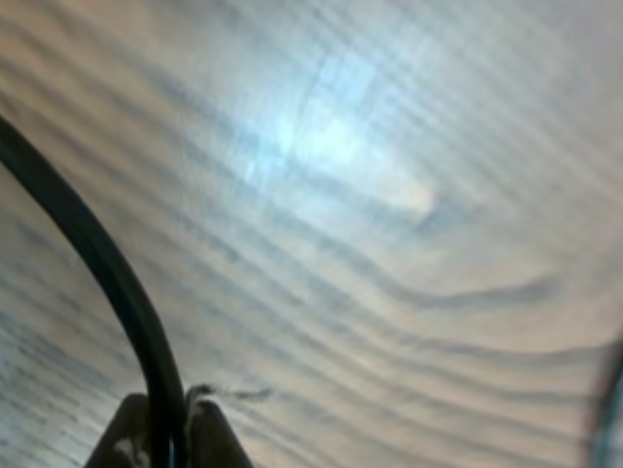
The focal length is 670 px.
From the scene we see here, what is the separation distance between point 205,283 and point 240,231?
0.59 inches

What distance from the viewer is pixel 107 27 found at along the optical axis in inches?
5.39

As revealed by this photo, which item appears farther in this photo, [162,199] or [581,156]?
[581,156]

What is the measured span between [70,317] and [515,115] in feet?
0.388

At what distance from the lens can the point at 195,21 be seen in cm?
14.2

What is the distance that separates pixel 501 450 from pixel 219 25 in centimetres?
13.8

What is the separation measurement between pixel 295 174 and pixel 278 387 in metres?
0.055

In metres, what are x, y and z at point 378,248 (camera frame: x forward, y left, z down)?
(0.171, -0.016, 0.003)

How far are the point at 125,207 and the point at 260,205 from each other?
32mm

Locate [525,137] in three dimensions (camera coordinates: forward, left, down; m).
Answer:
(0.174, -0.051, -0.024)

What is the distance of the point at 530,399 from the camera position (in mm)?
197

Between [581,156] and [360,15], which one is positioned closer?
[360,15]

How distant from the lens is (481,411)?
193 millimetres

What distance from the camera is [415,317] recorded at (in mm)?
179

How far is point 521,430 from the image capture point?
0.652 feet

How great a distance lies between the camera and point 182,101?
0.480 ft

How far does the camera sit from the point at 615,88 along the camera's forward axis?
0.178 metres

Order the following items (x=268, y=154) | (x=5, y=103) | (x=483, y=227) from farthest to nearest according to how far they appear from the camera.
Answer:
(x=483, y=227), (x=268, y=154), (x=5, y=103)

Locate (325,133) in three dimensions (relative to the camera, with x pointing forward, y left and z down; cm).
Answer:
(15.8, -0.3, -2.4)

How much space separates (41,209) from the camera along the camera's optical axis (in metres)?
0.143

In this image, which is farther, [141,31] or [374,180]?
[374,180]

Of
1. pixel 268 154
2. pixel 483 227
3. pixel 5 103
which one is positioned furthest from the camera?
pixel 483 227

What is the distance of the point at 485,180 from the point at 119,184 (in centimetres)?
8.9
